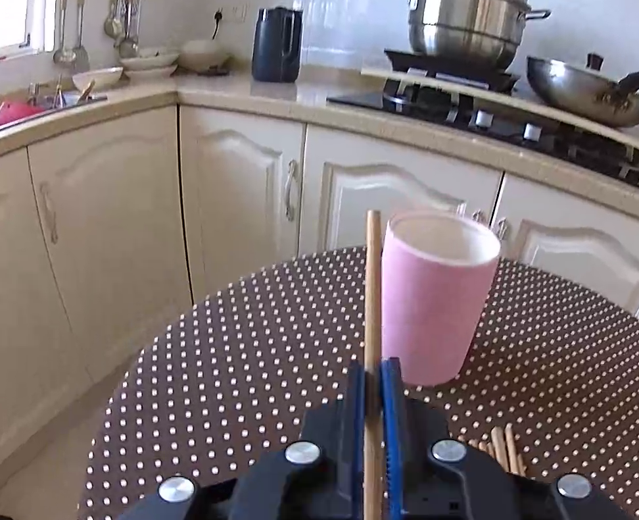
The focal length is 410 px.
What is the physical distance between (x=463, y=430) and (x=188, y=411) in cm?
19.4

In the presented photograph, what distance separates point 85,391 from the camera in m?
0.985

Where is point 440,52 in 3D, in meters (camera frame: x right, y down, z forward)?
(0.259, -0.469, 0.794)

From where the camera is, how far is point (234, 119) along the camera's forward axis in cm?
90.5

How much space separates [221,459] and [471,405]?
0.606 feet

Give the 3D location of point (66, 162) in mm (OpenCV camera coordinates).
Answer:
(-564, -214, 751)

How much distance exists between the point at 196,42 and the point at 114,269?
0.939 meters

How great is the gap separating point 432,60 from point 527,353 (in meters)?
0.689

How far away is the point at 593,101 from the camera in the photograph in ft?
2.049

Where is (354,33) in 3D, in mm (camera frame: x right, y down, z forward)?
(99, -783, 1246)

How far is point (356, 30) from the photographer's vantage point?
123.7cm

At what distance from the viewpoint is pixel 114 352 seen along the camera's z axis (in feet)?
3.438

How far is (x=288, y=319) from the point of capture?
354 mm

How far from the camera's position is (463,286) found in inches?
9.69

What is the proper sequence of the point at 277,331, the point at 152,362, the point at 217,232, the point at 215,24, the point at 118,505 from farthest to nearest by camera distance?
the point at 215,24 → the point at 217,232 → the point at 277,331 → the point at 152,362 → the point at 118,505

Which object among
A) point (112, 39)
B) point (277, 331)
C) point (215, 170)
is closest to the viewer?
point (277, 331)

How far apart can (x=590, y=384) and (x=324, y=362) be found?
238mm

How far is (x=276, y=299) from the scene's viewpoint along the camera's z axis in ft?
1.240

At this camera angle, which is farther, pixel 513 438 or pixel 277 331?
pixel 277 331

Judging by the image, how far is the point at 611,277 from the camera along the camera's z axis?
0.604 m

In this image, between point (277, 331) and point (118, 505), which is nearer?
point (118, 505)

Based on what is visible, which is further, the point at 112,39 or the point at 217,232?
the point at 112,39

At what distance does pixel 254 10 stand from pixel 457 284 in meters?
1.566
